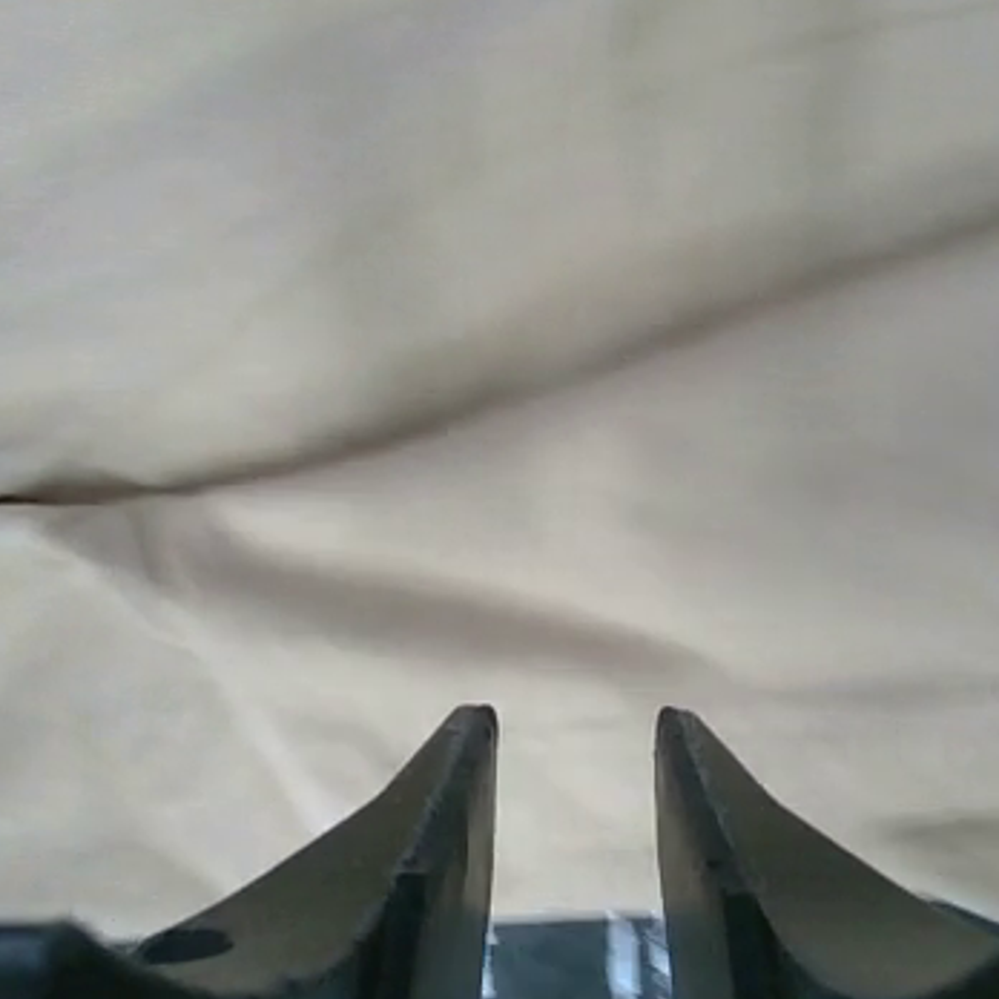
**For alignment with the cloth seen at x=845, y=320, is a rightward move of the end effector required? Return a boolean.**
True

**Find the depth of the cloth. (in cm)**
19.5 cm

